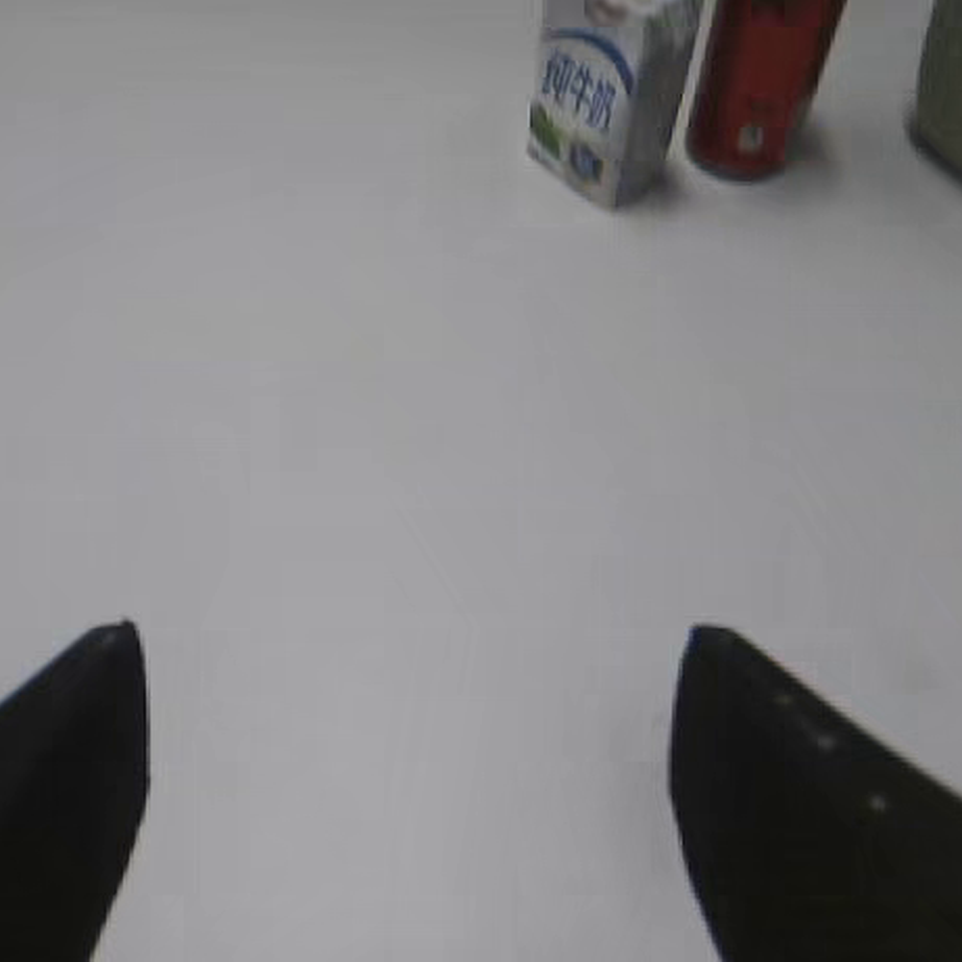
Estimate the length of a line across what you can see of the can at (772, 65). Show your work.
True span ~ 5.3 cm
Endpoints: (705, 50), (819, 76)
Apparent span = sqrt((819 - 705)**2 + (76 - 50)**2) = 117 px
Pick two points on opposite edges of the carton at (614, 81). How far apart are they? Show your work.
True span ~ 6.9 cm
Endpoints: (538, 71), (682, 90)
Apparent span = sqrt((682 - 538)**2 + (90 - 71)**2) = 145 px
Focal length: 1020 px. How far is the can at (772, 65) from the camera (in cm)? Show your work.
Distance = focal length * true span / apparent span = 1020 * 5.3 / 117 = 46.2 cm
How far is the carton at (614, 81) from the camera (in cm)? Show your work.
Distance = focal length * true span / apparent span = 1020 * 6.9 / 145 = 48.5 cm
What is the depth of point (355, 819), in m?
0.329
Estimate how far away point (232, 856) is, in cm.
32.3
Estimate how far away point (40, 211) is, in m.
0.505
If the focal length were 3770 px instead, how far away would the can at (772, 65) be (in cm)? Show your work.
Distance = focal length * true span / apparent span = 3770 * 5.3 / 117 = 170.8 cm
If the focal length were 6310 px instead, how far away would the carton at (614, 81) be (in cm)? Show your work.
Distance = focal length * true span / apparent span = 6310 * 6.9 / 145 = 300.3 cm
